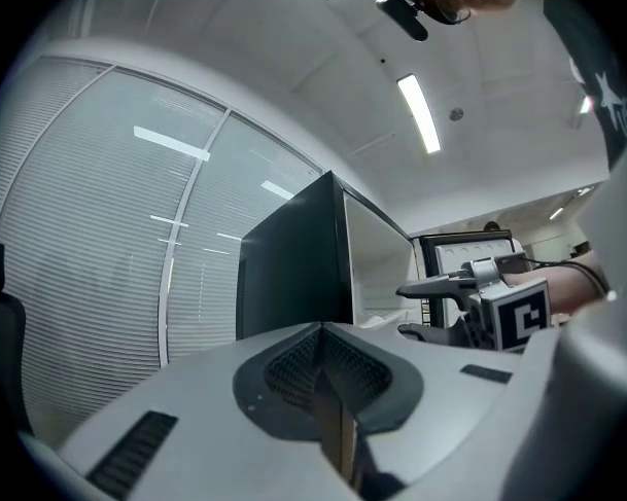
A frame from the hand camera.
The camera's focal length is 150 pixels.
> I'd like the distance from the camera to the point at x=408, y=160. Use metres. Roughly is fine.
2.6
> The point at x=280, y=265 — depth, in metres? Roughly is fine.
0.2
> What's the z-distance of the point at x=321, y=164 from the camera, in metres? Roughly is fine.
1.7
